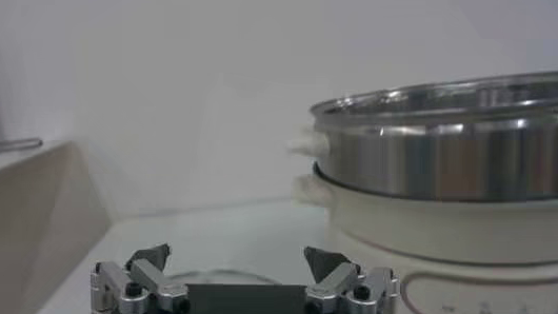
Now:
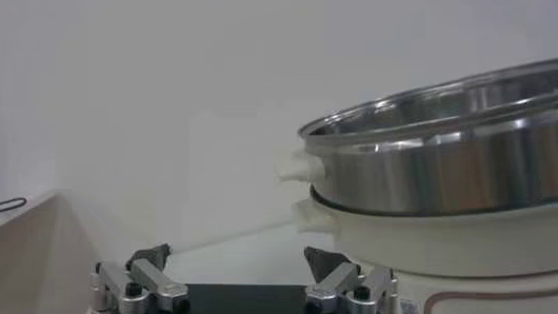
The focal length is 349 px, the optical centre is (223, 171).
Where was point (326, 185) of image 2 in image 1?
[329, 162]
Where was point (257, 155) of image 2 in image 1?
[268, 129]
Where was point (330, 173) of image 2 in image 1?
[334, 151]
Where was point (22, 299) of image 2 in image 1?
[28, 236]
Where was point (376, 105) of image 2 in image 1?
[389, 95]
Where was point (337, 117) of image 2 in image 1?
[349, 101]
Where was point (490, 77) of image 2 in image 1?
[503, 81]
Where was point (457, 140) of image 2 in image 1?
[458, 133]
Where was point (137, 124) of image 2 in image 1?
[155, 83]
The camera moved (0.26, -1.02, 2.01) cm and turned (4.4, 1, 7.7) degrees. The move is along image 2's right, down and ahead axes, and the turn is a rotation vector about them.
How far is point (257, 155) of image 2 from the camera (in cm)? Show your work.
Match in image 1: (268, 129)
Lens distortion: small
Without the rotation = (268, 129) rotated by (-4.4, -1, -7.7) degrees = (257, 151)
Disparity in y = 151 − 155 = -4 px, too small to triangulate
Depth by eye ≈ 73.8 cm
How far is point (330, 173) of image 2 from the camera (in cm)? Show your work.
Match in image 1: (334, 151)
Lens distortion: small
Without the rotation = (334, 151) rotated by (-4.4, -1, -7.7) degrees = (325, 164)
Disparity in y = 164 − 173 = -9 px, too small to triangulate
Depth by eye ≈ 33.2 cm
